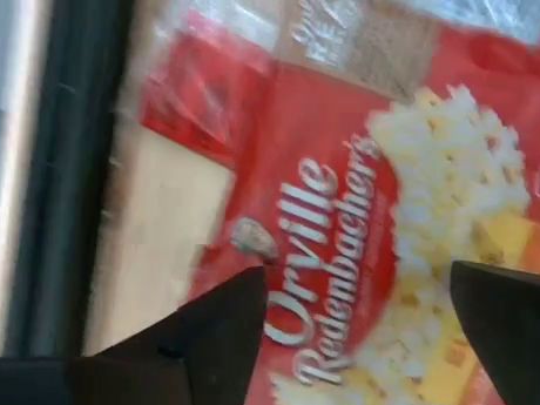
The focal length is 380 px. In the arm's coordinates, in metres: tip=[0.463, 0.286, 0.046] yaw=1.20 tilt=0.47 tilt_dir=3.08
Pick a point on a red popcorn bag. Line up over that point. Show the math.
Red popcorn bag: at (430, 146)
Going straight down, the gripper lands at: (357, 281)
Offset right in the picture ≈ 0.021 m
Offset up in the picture ≈ 0.038 m
Picture right, in the arm's axes = (cos(yaw), sin(yaw)) = (cos(1.20), sin(1.20)) = (0.362, 0.932)
Picture up, in the arm's axes = (-sin(yaw), cos(yaw)) = (-0.932, 0.362)
Move = offset right × picture right + offset up × picture up = 0.021 × (0.362, 0.932) + 0.038 × (-0.932, 0.362) = (-0.028, 0.033) m
New position = tip + move = (0.463, 0.286) + (-0.028, 0.033) = (0.435, 0.319) m
Distance to move = √((-0.028)² + 0.033²) = 0.043 m
Lined up already (within 0.02 m)? 0.043 ≥ 0.02, so no
